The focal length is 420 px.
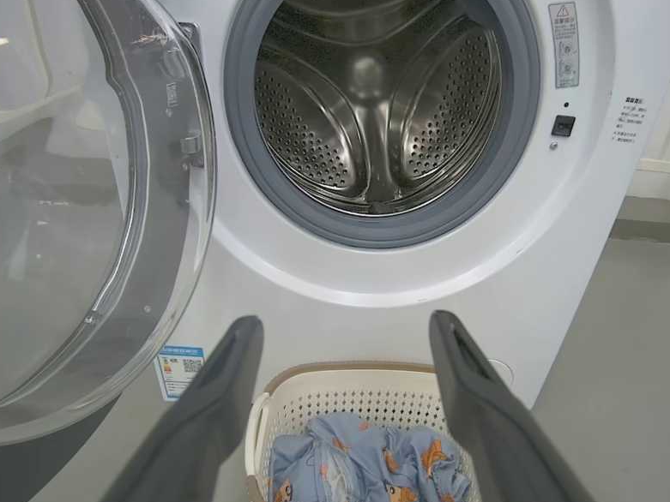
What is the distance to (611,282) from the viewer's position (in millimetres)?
1033

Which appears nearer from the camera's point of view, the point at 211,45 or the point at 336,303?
the point at 211,45

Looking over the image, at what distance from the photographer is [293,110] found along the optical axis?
0.460 m

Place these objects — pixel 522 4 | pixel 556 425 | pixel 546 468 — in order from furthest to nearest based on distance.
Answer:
pixel 556 425, pixel 522 4, pixel 546 468

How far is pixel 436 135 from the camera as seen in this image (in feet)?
1.563

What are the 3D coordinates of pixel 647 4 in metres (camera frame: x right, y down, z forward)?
(0.288, -0.229, 0.365)

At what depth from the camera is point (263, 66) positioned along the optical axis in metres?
0.428

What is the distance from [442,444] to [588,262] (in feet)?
0.936

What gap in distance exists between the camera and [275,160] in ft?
1.545

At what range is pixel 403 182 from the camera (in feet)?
1.651

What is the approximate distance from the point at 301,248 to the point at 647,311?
872mm

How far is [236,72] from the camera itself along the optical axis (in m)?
0.416

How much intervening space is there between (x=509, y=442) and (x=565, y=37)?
0.454 m

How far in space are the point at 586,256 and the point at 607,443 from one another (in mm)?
326

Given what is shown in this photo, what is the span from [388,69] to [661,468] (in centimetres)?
67.5

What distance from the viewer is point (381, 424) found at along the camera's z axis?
0.597m

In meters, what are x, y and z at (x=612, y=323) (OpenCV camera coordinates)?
(0.602, 0.159, 0.884)

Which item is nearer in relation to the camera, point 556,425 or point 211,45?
point 211,45

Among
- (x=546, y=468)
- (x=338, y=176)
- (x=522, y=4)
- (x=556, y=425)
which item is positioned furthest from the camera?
(x=556, y=425)

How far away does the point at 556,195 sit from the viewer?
476mm

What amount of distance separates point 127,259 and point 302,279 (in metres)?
0.242

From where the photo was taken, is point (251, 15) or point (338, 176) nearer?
point (251, 15)

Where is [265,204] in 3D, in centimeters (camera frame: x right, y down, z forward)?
(-7.9, -5.3, 48.9)
